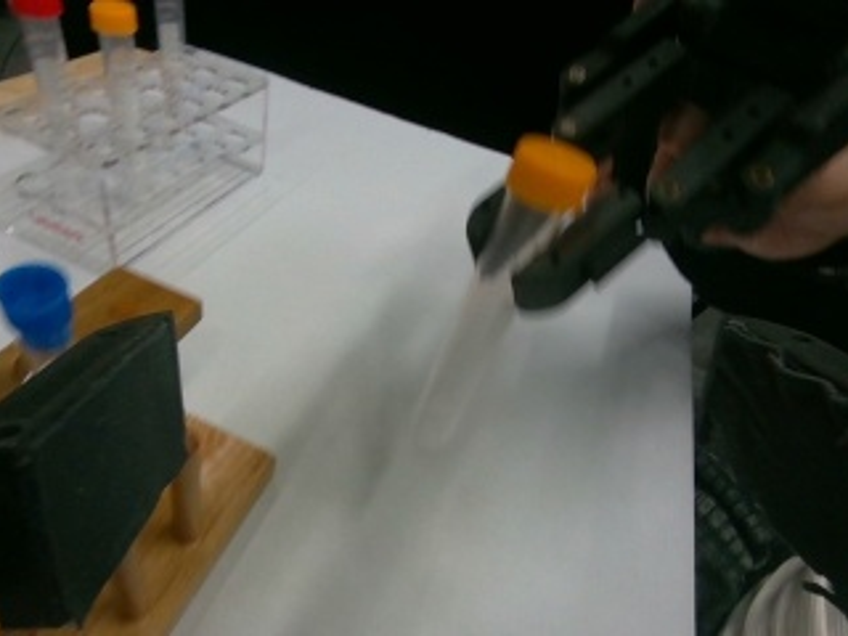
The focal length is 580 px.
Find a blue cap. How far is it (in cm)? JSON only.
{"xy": [30, 287], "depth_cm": 13.9}
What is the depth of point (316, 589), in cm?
21.7
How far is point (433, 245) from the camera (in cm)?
40.2
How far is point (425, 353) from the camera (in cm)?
32.1
